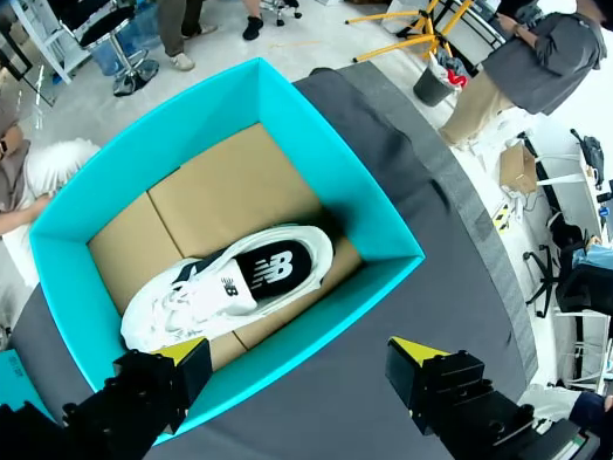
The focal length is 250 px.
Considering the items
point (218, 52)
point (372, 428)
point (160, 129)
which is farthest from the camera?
point (218, 52)

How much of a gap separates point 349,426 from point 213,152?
1.618ft

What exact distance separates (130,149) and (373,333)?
0.418 meters

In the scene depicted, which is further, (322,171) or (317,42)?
(317,42)

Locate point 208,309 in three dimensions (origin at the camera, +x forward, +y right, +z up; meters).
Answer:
(0.222, -0.097, -0.078)

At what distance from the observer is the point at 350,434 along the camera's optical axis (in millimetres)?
302

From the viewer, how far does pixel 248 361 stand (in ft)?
0.851

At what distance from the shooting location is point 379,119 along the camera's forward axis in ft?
1.366

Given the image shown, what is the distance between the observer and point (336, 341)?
0.330m

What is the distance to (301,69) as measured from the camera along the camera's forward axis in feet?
4.420

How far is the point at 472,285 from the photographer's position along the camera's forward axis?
391 millimetres

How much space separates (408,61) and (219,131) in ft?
6.528

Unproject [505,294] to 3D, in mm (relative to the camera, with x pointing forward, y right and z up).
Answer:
(409, 457, -133)

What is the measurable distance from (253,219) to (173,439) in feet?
1.299

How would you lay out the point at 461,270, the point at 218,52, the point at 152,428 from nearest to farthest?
the point at 152,428 → the point at 461,270 → the point at 218,52

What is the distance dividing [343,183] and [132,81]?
5.916 ft

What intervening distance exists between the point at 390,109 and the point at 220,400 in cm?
53.5

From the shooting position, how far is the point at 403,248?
0.812 ft

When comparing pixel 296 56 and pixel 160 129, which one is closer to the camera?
pixel 160 129

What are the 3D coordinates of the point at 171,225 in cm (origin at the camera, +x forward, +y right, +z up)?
(31.7, -19.4, 1.0)

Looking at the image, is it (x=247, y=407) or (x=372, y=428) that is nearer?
(x=247, y=407)

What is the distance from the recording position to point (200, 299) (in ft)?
0.729

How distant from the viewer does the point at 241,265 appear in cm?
27.7
